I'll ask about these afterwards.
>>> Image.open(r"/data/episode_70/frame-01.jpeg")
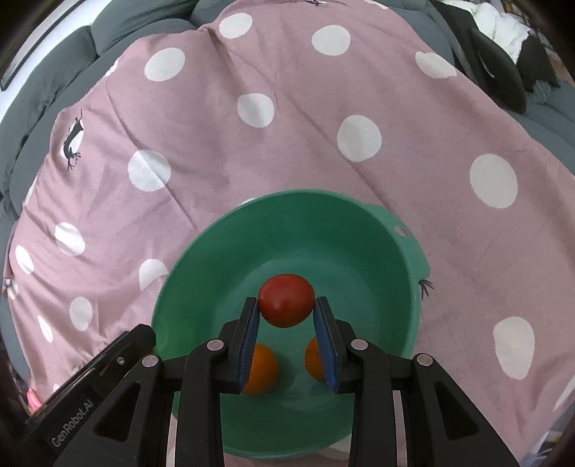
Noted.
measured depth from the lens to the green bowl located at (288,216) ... 207 mm.
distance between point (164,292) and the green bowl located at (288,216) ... 137 mm.
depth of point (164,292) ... 179 mm.
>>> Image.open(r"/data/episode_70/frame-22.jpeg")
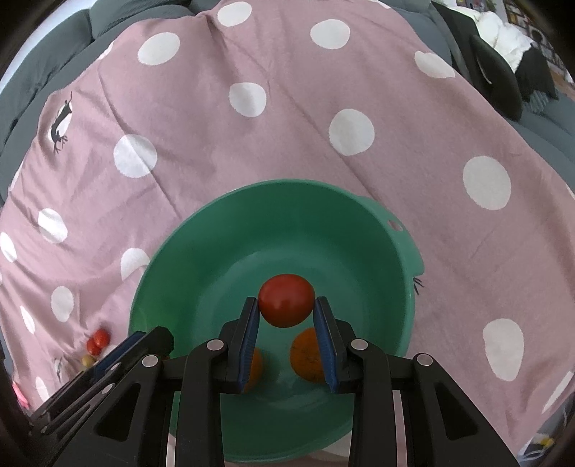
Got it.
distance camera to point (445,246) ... 194 mm.
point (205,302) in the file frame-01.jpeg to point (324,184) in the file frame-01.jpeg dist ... 217 mm.
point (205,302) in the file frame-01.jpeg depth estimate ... 215 mm.
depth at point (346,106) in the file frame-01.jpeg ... 262 mm.
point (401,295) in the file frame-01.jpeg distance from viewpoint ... 116 mm.
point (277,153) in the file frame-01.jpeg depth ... 325 mm.
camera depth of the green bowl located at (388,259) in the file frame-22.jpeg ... 121 mm.
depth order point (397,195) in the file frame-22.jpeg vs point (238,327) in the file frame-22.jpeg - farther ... Point (397,195) in the file frame-22.jpeg.
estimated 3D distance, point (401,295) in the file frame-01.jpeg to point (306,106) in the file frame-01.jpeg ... 298 mm.
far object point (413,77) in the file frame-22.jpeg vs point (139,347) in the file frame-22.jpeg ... Point (413,77) in the file frame-22.jpeg.
